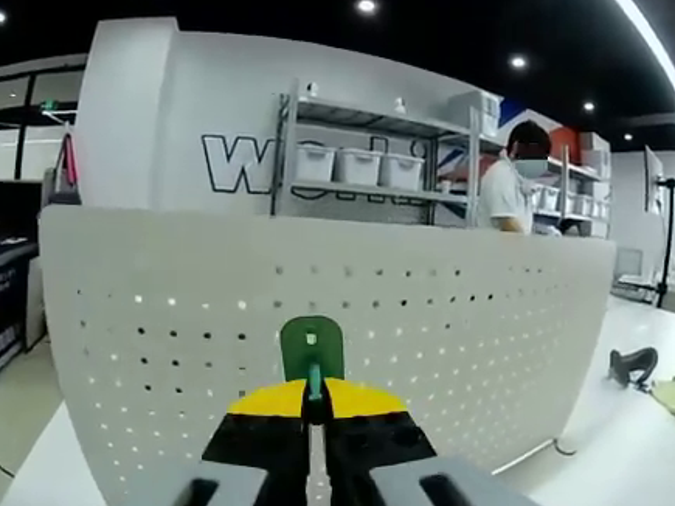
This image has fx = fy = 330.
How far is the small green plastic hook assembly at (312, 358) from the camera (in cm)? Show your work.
Real span ~ 2.4 cm
Edges: (282, 360), (343, 356)
Span in the image = sqrt((343 - 282)**2 + (360 - 356)**2) = 61 px
Depth = focal length * real span / span in the image = 330 * 2.4 / 61 = 13.0 cm
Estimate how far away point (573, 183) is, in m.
3.347
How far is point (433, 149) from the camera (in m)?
2.932
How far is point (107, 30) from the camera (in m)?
1.952
